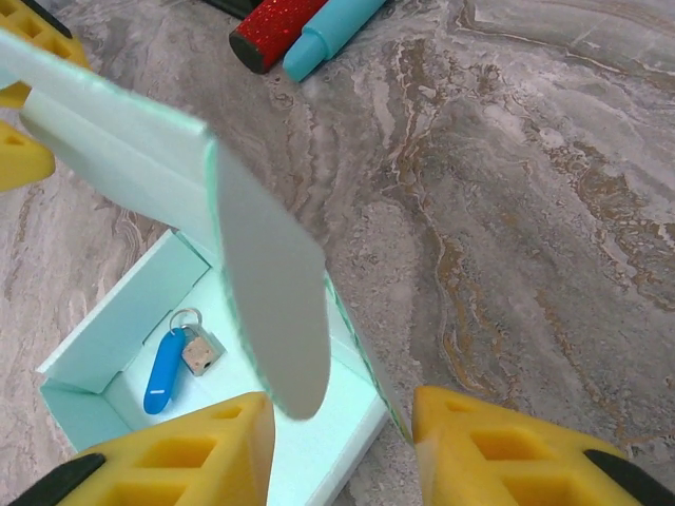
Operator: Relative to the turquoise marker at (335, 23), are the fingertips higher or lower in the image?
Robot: lower
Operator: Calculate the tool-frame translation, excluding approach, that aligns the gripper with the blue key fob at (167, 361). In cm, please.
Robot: left 10 centimetres, down 8 centimetres
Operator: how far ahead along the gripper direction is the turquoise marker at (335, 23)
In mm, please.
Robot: approximately 302 millimetres
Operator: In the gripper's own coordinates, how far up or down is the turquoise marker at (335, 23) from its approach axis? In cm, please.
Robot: up 10 centimetres
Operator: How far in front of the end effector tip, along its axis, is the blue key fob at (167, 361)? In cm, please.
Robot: approximately 11 centimetres
